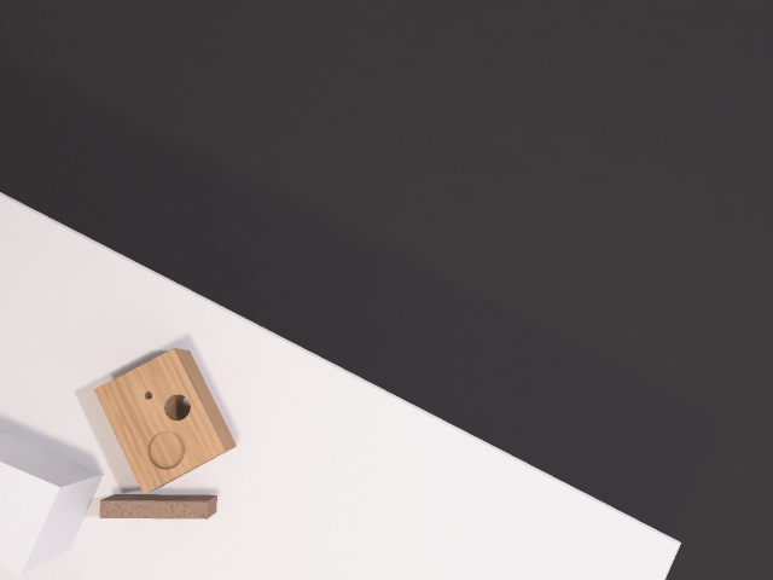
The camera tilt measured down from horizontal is 82 degrees.
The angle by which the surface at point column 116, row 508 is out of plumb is 89 degrees.
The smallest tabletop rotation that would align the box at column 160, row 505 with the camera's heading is 88 degrees.
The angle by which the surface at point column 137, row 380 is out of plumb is 90 degrees.
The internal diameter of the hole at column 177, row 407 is 20 mm.
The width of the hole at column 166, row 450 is 28 mm.
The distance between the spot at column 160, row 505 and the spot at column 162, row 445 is 45 mm.
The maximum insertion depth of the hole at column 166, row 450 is 7 mm.
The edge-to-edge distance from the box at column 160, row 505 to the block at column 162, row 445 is 6 mm.
